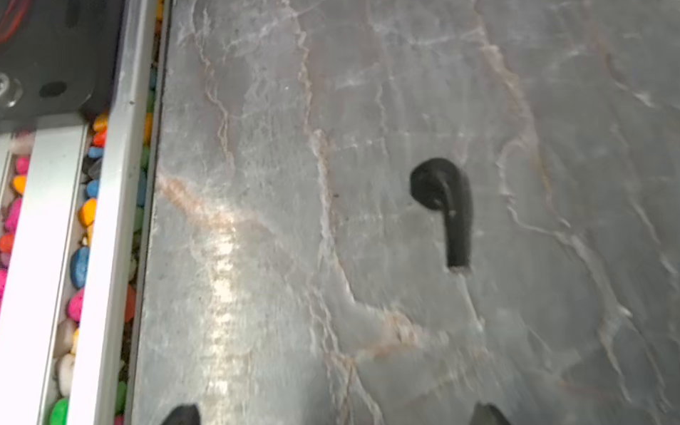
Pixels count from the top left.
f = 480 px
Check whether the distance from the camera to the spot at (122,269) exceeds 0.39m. No.
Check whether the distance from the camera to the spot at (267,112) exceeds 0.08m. Yes.
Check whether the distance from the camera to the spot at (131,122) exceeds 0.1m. Yes.
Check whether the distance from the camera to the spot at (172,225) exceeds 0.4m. No.
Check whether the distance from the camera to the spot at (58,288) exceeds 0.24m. No.
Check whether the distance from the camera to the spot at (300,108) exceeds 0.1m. Yes.
